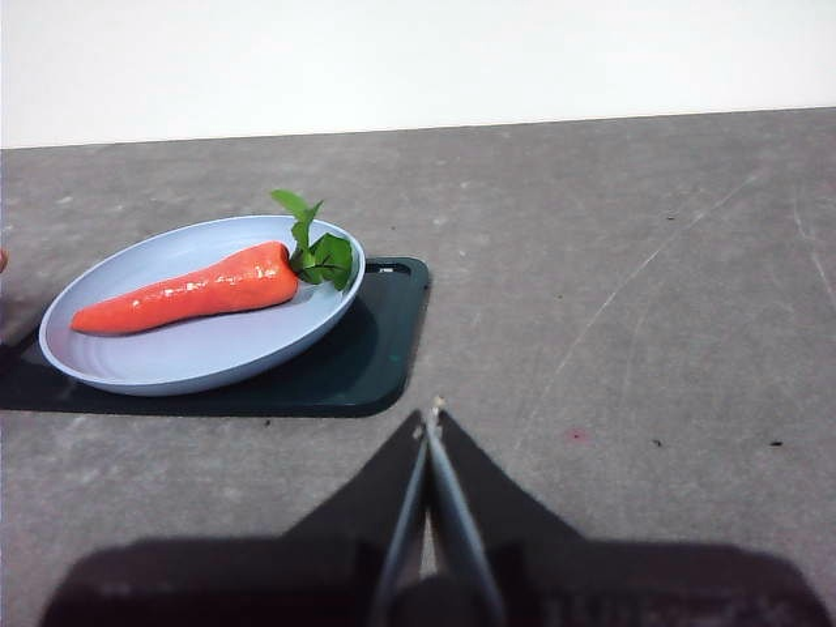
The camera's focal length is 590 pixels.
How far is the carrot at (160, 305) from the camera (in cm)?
36.4
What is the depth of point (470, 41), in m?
0.69
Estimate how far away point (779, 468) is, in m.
0.26
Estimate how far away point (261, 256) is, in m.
0.38
